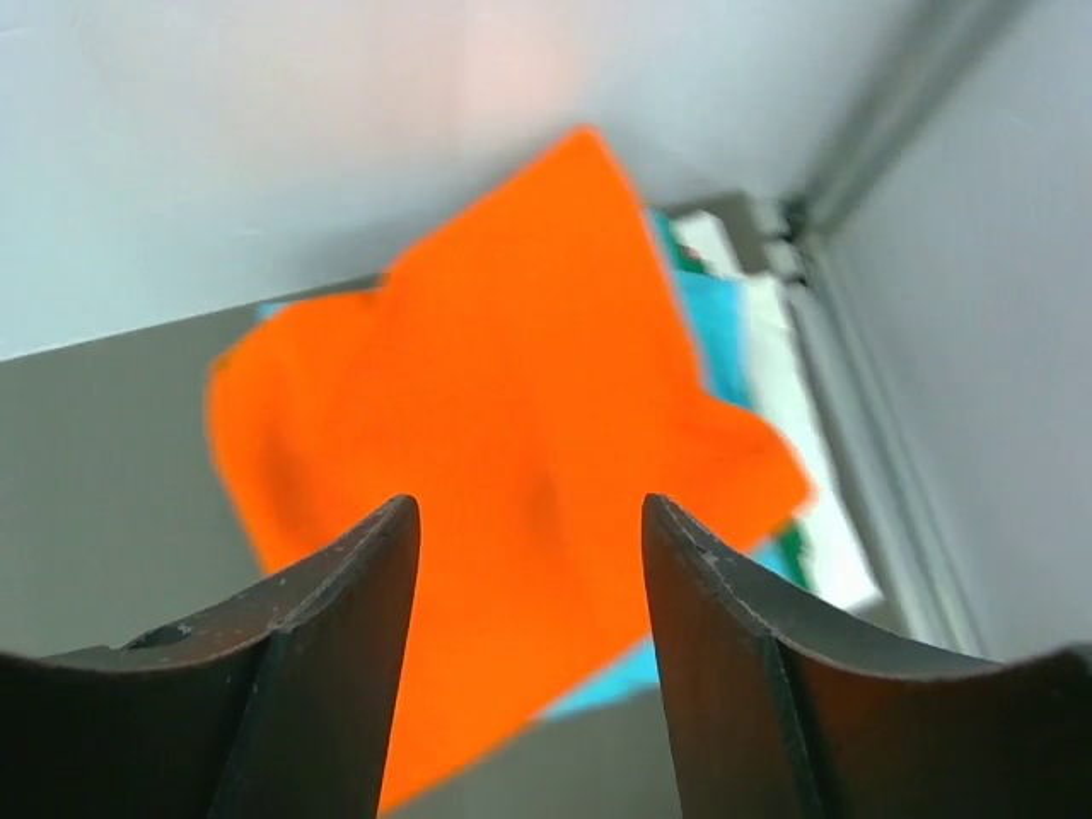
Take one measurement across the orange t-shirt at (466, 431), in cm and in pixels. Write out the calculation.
Physical size ≈ 18.4 cm
Edges: (377, 286), (610, 666)
Size in the image = √((610 - 377)² + (666 - 286)²) = 446 px
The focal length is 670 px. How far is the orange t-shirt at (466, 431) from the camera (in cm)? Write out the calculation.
Depth = focal length · physical size / size in the image = 670 · 18.4 / 446 = 27.6 cm
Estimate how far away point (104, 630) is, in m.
0.341
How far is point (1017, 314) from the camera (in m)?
0.300
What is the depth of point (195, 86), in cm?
23.7
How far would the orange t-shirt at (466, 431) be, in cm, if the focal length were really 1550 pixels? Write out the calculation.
Depth = focal length · physical size / size in the image = 1550 · 18.4 / 446 = 63.9 cm
